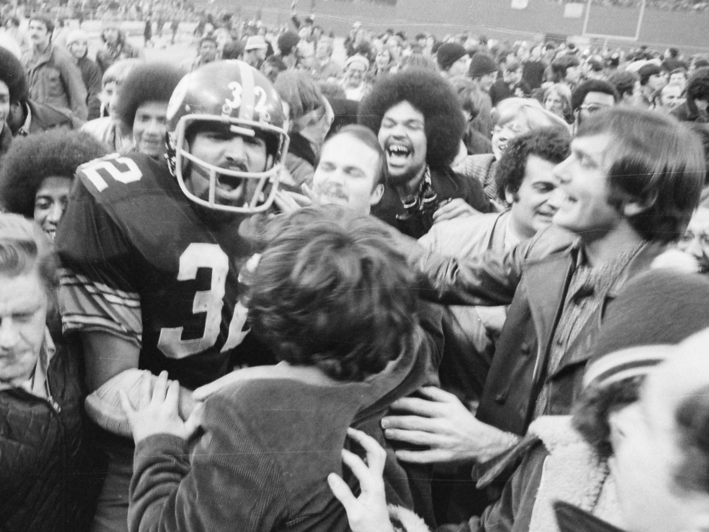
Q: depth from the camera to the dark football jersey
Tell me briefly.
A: 2.05 meters.
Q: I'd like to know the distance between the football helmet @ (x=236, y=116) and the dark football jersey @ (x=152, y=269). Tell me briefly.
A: approx 0.34 meters
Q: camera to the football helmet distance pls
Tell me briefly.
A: 2.05 meters.
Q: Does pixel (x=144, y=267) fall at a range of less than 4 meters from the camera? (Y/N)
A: Y
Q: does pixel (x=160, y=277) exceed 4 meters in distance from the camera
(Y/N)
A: N
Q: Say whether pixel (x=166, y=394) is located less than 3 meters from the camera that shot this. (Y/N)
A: Y
